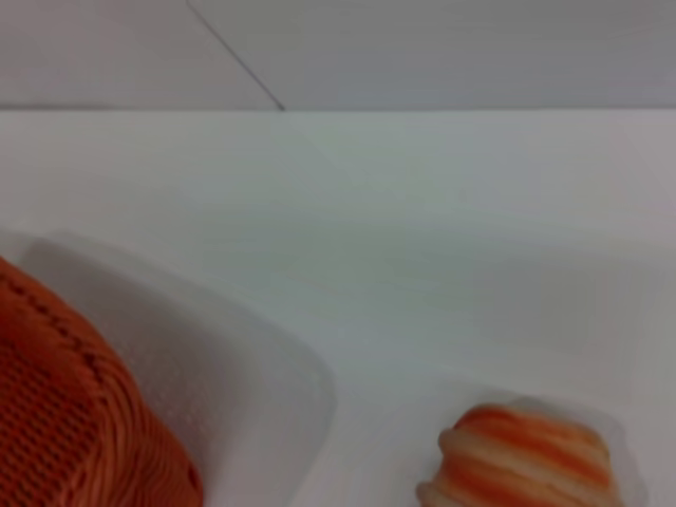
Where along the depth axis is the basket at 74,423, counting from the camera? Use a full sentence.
From where the picture was taken, the basket at 74,423 is about 13.0 in away.
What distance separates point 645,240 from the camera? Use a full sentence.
In this image, the depth of point 645,240 is roughly 9.9 in.
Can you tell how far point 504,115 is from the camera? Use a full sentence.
Measured from the camera, point 504,115 is 12.3 in away.
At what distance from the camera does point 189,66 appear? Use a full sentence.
Seen from the camera, point 189,66 lies at a depth of 15.2 in.
